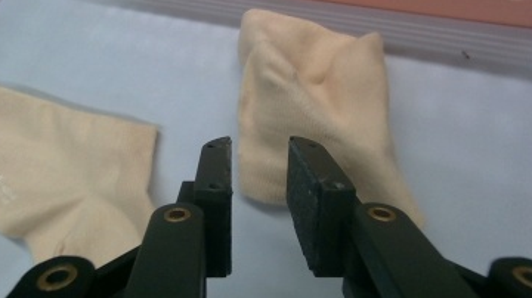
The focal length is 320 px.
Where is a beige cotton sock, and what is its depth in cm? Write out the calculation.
Location: (42, 164)
Opposite edges: (15, 238), (50, 102)
Apparent size = √((50 − 15)² + (238 − 102)²) = 140 px
Actual size ≈ 8.1 cm
Depth = focal length × actual size / apparent size = 320 × 8.1 / 140 = 18.5 cm
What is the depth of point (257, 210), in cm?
15.1
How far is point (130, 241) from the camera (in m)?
0.157
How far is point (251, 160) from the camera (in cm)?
13.9
